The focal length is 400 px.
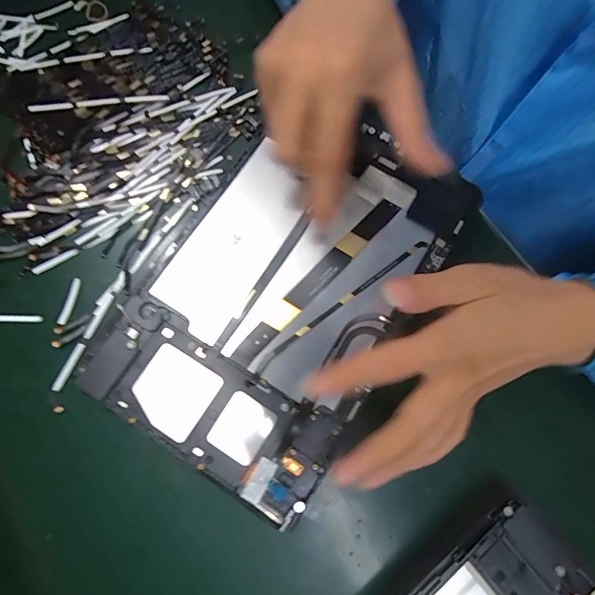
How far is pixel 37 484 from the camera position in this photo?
239 mm

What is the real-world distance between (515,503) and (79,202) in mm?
331

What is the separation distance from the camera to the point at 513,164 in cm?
28.6

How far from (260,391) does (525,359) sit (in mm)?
149

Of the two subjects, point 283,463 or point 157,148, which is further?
point 157,148

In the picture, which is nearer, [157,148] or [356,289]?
[356,289]

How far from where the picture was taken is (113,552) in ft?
0.760

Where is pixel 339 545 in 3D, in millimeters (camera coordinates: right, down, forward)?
(24, 145, 233)

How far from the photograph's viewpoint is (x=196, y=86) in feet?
1.006

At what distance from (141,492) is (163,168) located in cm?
21.8

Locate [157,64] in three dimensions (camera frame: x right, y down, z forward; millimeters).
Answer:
(-109, -181, 308)

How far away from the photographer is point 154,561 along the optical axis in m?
0.230

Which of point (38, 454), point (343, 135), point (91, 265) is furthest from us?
point (91, 265)

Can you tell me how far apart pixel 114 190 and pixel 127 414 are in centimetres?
15.8

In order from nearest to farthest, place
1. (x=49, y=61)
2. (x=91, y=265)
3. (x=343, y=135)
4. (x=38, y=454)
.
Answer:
(x=343, y=135) → (x=38, y=454) → (x=91, y=265) → (x=49, y=61)

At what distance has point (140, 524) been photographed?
0.776ft

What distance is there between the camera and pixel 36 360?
25.4cm

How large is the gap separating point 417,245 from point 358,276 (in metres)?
0.044

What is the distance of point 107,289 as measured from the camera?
0.266 metres

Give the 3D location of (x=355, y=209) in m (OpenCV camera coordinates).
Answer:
(0.038, -0.057, 0.259)

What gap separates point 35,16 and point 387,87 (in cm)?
30.3

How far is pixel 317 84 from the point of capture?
7.68 inches

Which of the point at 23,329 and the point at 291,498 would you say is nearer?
the point at 291,498
